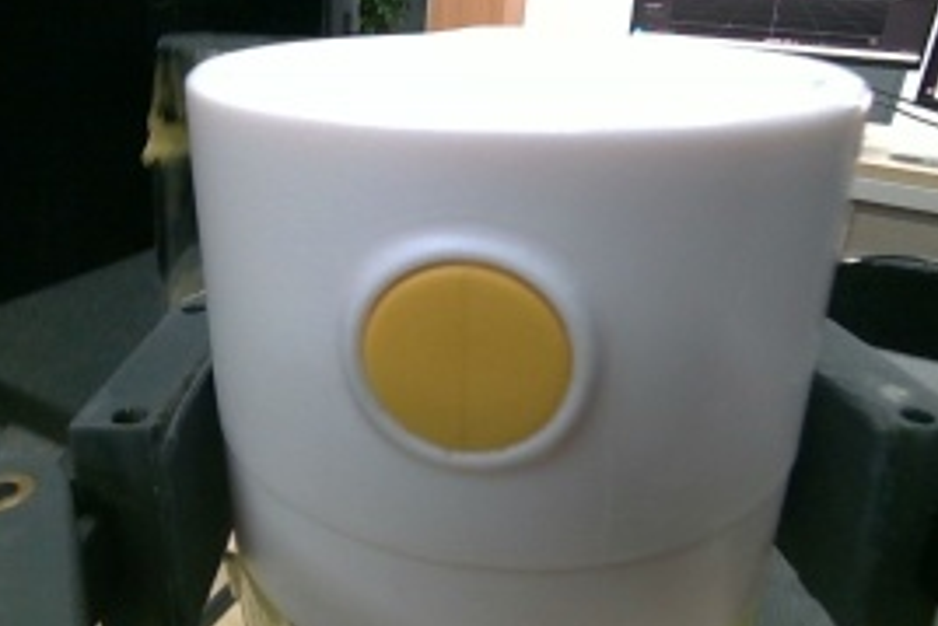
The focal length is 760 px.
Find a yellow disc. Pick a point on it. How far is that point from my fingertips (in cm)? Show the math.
Where the fingertips would meet: at (478, 332), depth ≈ 11.2 cm
Yellow disc: at (467, 354), depth ≈ 5.6 cm
Ahead = object depth - fingertip depth = 5.6 - 11.2 = -5.6 cm
Right of the fingertips ≈ -0.5 cm
Down from the fingertips ≈ -0.2 cm
Total distance = sqrt(ahead^2 + right^2 + down^2) = sqrt((-5.6)^2 + (-0.5)^2 + (-0.2)^2) = 5.6 cm
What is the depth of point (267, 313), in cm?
6.3
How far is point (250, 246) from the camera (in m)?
0.06
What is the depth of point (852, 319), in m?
0.82
